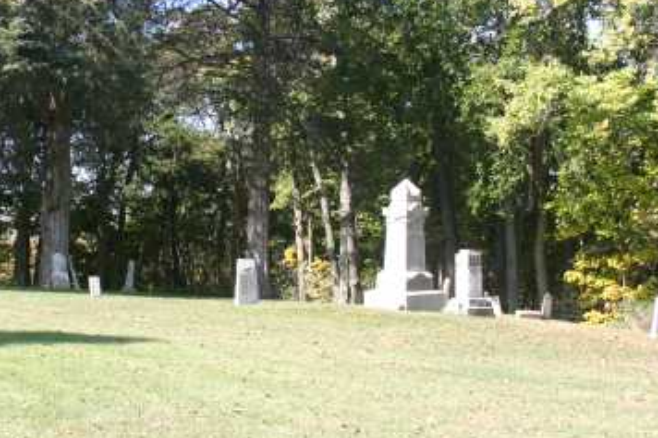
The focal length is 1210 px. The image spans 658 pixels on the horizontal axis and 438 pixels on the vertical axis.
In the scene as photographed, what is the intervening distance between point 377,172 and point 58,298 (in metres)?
14.0

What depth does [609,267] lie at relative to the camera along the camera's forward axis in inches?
1418

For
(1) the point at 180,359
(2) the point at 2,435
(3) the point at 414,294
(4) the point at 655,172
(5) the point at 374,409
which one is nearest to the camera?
(2) the point at 2,435

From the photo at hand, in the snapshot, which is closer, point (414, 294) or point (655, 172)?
point (414, 294)

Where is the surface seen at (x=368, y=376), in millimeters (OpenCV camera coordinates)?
(480, 1919, 15009)

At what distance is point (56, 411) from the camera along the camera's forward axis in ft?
35.8

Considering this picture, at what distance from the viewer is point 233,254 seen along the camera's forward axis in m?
51.9

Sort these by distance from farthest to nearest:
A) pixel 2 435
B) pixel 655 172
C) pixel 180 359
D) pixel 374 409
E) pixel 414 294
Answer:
pixel 655 172 → pixel 414 294 → pixel 180 359 → pixel 374 409 → pixel 2 435

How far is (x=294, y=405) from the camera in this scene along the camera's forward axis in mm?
12283

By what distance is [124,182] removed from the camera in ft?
161

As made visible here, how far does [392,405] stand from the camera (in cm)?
1276

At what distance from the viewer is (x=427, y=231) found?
4072 cm

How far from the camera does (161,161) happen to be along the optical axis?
48.7 metres

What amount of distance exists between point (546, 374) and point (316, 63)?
20325 millimetres

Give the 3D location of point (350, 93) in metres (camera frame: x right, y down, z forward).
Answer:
(0.62, -3.69, 35.31)

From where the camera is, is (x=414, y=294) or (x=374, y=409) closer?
(x=374, y=409)

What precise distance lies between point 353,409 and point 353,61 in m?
23.2

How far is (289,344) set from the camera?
17.8 m

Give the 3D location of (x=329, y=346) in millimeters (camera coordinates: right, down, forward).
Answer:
(7, 1878, 18022)

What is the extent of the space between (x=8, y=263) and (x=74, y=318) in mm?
33058

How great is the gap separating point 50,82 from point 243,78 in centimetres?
612

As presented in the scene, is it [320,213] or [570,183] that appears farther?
[320,213]

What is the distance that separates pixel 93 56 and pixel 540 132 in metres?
12.1
